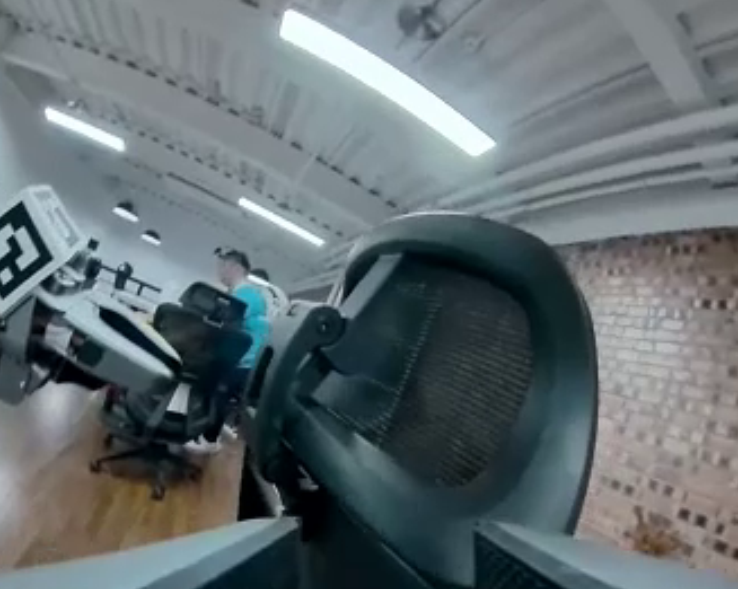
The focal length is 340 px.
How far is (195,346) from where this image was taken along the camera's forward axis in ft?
5.346

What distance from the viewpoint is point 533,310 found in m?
0.172

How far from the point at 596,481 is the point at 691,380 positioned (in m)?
0.633

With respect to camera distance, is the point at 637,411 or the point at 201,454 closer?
the point at 637,411

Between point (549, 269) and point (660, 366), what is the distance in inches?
65.61

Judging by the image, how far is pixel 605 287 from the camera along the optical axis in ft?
5.598

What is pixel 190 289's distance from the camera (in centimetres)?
162.6

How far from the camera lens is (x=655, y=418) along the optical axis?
115.0cm

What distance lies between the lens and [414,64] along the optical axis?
82.04 inches

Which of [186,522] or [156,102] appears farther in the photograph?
[156,102]

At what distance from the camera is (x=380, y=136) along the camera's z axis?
3.004 m

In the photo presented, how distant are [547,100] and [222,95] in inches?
118.63

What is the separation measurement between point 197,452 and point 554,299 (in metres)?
2.752

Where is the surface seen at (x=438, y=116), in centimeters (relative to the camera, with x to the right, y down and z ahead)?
(34.8, -92.7, 168.0)

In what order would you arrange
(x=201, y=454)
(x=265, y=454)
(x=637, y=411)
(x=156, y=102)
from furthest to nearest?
1. (x=156, y=102)
2. (x=201, y=454)
3. (x=637, y=411)
4. (x=265, y=454)

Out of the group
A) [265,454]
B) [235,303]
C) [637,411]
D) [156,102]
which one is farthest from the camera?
[156,102]

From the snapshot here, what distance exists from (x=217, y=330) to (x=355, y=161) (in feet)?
8.414

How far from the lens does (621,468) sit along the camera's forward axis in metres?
1.168

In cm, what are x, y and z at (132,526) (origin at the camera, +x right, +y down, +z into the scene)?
(-112.0, 102.0, 116.8)

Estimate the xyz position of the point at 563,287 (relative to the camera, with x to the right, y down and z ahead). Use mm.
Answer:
(104, -6, 168)

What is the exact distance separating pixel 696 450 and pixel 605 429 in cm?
43.5

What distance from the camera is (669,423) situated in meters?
1.089

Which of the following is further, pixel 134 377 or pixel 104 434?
pixel 104 434
